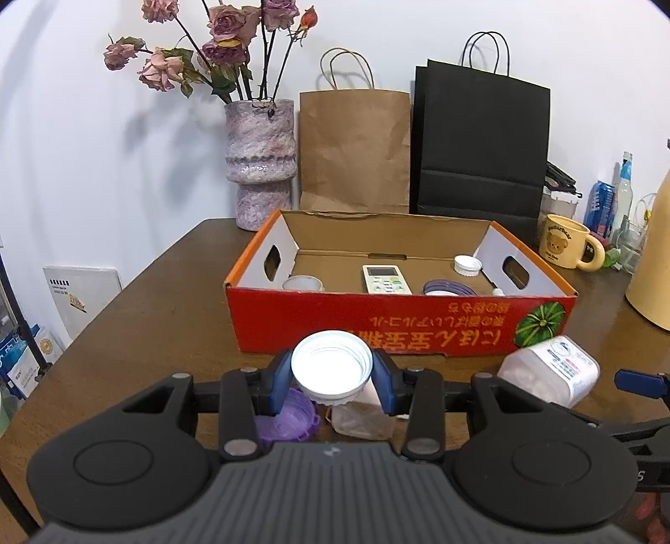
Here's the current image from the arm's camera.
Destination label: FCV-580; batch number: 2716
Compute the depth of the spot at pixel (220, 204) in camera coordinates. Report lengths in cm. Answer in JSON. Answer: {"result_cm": 66.0}
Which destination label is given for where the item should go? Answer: FCV-580
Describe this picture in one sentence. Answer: A black gripper holds a white round lid over a brown table with an open carton of small items, plastic containers, paper bags and a vase of flowers.
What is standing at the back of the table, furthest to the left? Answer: A vase of dusty pink and purple flowers
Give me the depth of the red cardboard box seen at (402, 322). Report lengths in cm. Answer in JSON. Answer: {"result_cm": 25.1}
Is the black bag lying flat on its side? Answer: No, it is standing upright.
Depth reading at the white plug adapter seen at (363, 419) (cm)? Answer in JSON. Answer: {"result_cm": 18.6}
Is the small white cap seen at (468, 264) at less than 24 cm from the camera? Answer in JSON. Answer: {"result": false}
